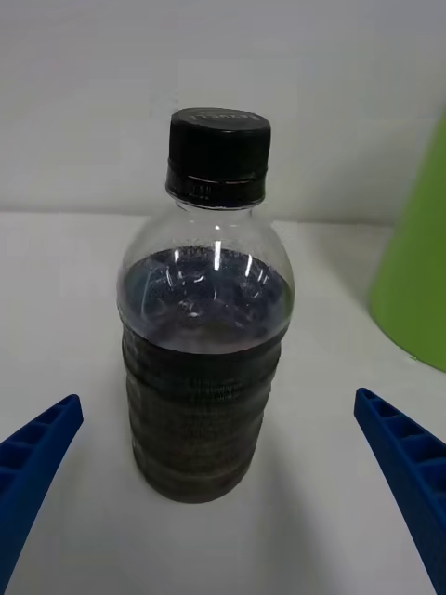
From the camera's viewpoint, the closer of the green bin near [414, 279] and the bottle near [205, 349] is the bottle.
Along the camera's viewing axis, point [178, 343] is 12.3 centimeters out.
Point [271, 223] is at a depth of 47.6 centimeters.
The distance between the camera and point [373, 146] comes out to 43.1 centimeters.
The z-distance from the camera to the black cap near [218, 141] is 9.9 centimeters.
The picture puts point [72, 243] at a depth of 39.0 centimeters.
